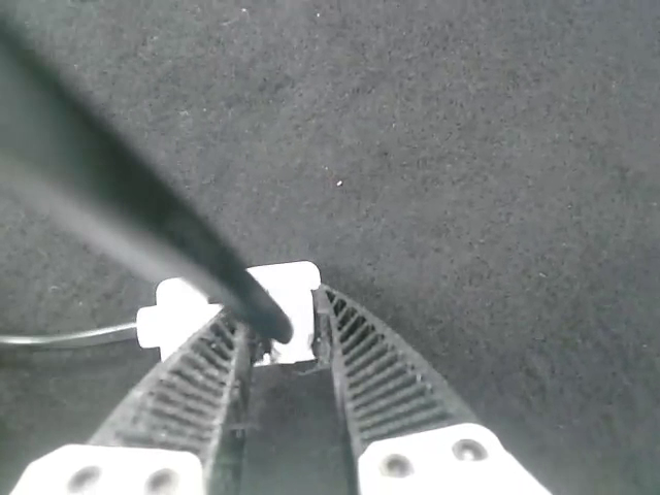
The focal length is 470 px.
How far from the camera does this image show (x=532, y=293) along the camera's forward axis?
0.526 ft

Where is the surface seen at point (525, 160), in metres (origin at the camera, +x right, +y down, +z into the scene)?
(0.070, -0.028, 0.164)

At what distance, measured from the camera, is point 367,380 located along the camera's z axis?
9.5 centimetres

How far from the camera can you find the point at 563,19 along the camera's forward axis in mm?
170

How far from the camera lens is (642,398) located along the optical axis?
6.26 inches

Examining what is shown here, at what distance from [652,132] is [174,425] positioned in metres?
0.181

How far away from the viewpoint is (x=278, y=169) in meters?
0.161

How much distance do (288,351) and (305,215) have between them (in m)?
0.054

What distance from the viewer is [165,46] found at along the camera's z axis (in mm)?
163

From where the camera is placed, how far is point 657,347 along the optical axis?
16.1cm

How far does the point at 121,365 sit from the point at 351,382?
0.302 feet

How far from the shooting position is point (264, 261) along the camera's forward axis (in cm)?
15.7

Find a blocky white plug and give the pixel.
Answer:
[298, 286]

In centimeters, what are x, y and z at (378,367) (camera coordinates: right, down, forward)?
(1.1, 2.6, 9.8)

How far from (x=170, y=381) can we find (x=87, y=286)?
0.265 feet
